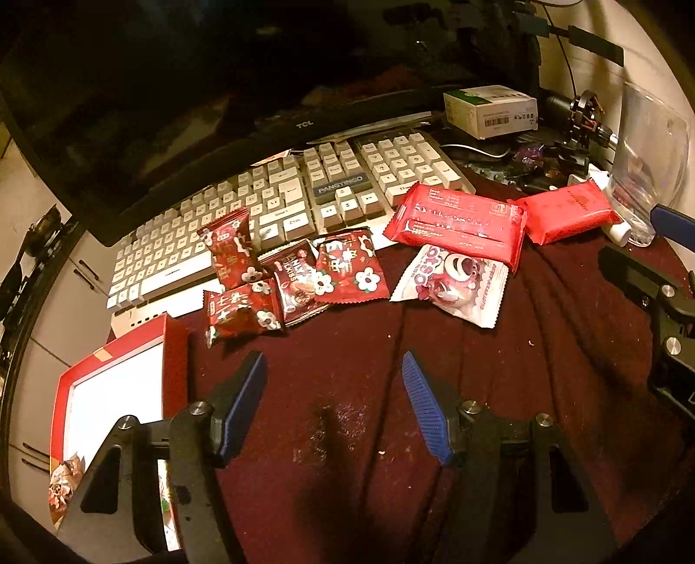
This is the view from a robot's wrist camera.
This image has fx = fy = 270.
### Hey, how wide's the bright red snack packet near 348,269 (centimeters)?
~4.8 centimetres

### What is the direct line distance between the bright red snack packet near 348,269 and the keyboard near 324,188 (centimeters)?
~10.0 centimetres

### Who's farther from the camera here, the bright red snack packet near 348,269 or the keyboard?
the keyboard

